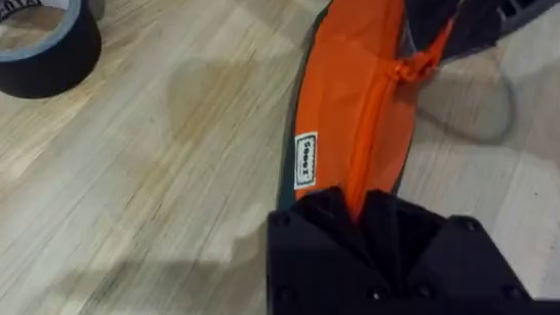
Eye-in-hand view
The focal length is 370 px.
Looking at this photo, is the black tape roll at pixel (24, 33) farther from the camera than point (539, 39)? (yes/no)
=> no
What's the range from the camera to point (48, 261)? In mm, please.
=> about 236 millimeters
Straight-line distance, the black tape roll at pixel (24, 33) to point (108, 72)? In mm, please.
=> about 75 millimeters
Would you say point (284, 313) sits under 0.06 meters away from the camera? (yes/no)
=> no
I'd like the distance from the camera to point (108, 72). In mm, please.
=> about 288 millimeters
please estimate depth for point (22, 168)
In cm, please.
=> about 25 centimeters
